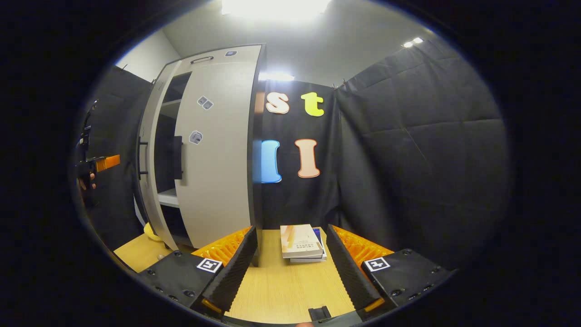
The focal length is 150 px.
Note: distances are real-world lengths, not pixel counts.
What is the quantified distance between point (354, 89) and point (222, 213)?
1.19 meters

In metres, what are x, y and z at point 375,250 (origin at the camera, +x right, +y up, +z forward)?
(0.068, -0.076, 0.083)

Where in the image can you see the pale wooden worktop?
(281, 286)

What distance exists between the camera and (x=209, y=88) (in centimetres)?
33.9

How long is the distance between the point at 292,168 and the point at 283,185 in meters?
0.15

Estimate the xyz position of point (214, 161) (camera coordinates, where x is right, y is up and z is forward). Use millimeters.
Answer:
(-215, 19, 364)

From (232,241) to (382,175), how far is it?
84.5cm

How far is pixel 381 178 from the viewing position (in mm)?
731

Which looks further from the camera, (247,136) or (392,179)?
(392,179)

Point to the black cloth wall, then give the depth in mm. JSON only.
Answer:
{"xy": [408, 172], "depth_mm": 552}

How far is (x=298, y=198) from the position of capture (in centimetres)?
103.6

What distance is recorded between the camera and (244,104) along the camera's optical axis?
1.225 ft

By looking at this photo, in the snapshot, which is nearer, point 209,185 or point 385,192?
point 209,185

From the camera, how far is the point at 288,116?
40.25 inches

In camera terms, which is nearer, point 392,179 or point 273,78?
point 392,179

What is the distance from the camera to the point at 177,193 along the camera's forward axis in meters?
0.35

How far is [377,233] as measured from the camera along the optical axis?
0.70 m

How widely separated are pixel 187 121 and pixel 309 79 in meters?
1.30

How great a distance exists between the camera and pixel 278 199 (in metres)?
1.00
